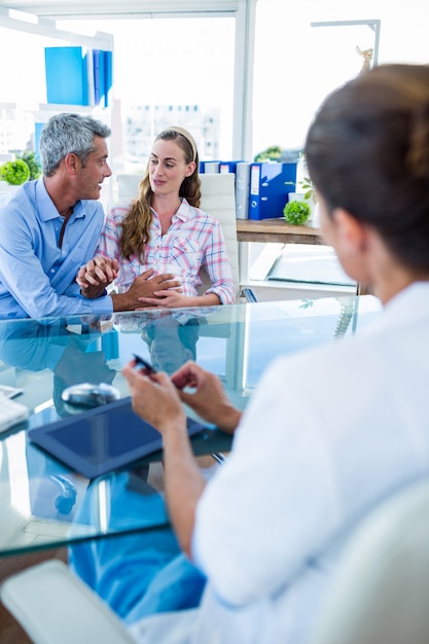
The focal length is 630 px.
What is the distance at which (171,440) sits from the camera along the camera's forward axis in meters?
0.99

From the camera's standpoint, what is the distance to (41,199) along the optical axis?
2521 mm

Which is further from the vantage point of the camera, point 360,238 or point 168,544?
point 168,544

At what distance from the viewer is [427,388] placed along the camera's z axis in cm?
62

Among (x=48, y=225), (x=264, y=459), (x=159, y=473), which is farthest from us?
(x=48, y=225)

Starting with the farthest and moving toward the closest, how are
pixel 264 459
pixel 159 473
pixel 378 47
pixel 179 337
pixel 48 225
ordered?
pixel 378 47 → pixel 48 225 → pixel 179 337 → pixel 159 473 → pixel 264 459

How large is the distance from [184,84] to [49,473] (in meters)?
3.81

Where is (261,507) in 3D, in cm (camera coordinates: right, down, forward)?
(5, 18, 62)

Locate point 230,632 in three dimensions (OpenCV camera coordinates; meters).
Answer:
(0.02, 0.40, 0.81)

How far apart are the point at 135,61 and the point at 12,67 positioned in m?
0.84

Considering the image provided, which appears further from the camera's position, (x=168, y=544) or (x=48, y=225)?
(x=48, y=225)

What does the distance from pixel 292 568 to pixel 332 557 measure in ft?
0.16

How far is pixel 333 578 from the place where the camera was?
0.59 metres

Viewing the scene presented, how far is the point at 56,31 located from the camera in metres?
3.63

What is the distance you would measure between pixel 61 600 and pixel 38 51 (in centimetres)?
400

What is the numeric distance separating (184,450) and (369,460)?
0.42 metres

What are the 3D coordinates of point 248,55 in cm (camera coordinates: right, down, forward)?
(23, -177, 418)

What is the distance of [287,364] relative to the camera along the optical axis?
634 millimetres

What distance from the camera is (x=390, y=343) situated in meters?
0.64

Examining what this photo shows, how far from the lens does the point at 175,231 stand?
9.23 ft

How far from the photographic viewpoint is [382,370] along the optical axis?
0.62 meters

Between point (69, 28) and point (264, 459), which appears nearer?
point (264, 459)

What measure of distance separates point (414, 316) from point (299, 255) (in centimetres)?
413
